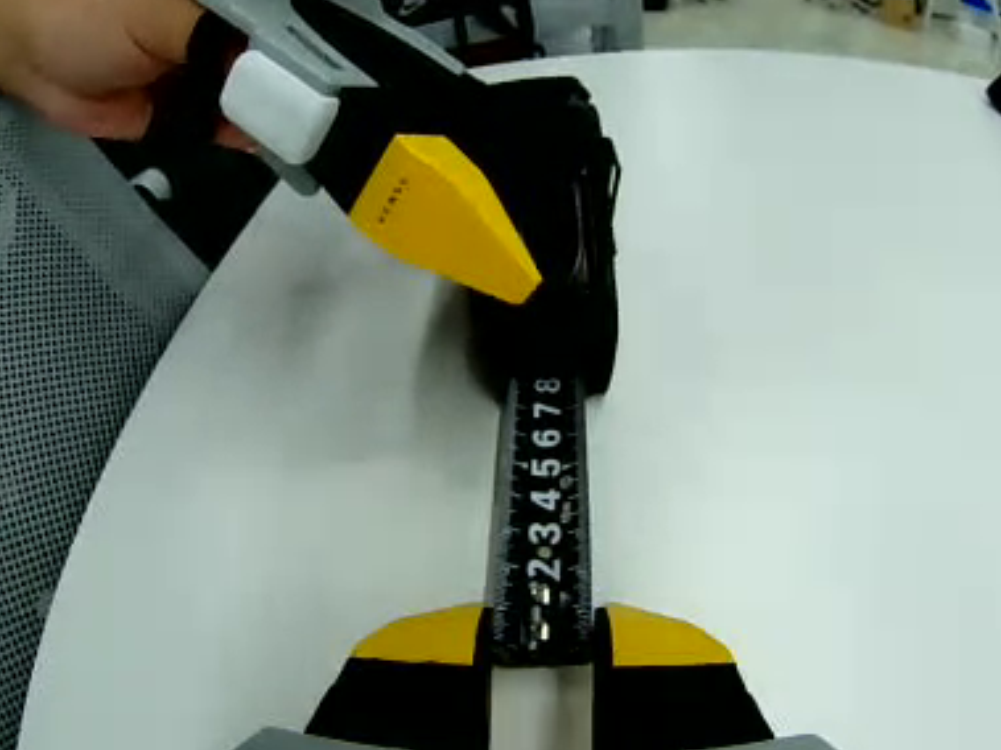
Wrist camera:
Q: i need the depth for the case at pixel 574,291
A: 172 mm
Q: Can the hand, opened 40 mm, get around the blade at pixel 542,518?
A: Yes
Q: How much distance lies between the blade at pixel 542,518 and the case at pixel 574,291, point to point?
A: 70 mm
